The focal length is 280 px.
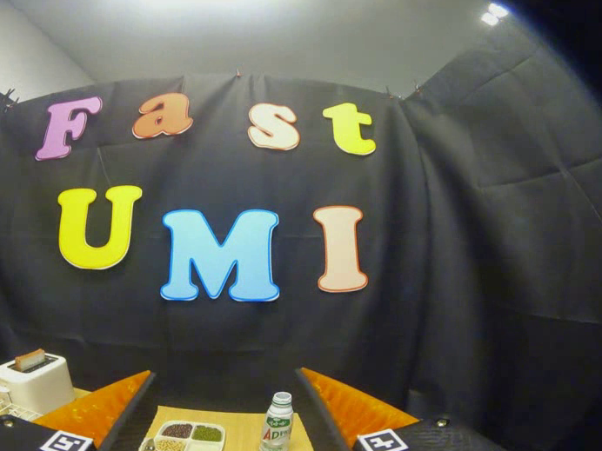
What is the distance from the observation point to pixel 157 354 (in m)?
0.67

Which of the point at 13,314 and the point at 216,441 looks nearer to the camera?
the point at 216,441

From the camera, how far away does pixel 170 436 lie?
0.40 metres

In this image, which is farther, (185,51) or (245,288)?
(185,51)

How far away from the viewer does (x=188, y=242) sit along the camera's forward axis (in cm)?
77.5

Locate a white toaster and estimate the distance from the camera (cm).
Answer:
(32, 382), 29.8 cm

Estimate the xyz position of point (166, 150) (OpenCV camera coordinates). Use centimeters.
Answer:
(-41.7, -29.5, 82.9)

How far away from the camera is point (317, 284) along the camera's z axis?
2.733 ft

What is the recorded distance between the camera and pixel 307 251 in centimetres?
85.0

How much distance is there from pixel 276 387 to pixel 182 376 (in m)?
0.29

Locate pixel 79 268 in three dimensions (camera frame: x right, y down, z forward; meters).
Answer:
(-0.667, 0.131, 0.670)

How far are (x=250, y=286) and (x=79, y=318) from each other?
21.99 inches

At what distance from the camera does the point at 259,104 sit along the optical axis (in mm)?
948

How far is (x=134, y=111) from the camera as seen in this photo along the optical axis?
33.06 inches

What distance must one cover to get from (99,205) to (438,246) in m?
1.10

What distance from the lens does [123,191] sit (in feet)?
2.51

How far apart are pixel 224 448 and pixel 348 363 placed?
19.34 inches

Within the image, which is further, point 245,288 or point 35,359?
point 245,288

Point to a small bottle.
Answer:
(277, 426)
